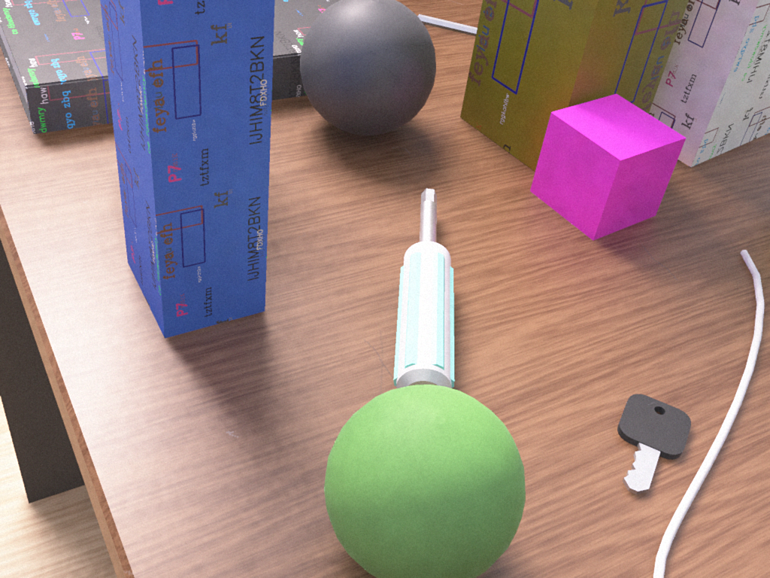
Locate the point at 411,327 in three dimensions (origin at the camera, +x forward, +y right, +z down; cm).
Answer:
(30.8, 1.0, 1.4)

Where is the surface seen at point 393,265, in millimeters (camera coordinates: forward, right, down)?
(363, 4, -10)

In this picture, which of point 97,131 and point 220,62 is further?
point 97,131

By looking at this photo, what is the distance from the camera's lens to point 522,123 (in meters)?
0.43

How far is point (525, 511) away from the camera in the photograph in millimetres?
277

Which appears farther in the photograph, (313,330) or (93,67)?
(93,67)

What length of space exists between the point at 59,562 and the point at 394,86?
928mm

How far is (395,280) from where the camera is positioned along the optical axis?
1.168ft

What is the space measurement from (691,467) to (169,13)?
22.3 centimetres

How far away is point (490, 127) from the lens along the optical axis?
446mm

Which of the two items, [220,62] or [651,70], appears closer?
[220,62]

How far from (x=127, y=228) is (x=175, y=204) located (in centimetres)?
5.6

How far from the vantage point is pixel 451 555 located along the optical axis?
0.725ft

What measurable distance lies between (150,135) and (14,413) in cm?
89.3

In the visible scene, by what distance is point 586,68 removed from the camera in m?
0.39

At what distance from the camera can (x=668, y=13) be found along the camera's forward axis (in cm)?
40.3

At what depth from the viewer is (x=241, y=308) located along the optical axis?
1.066 feet
